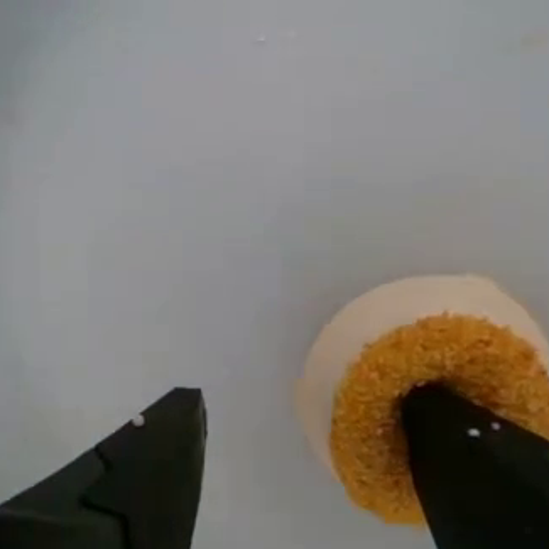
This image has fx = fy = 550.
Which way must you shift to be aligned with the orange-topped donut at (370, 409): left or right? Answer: Right
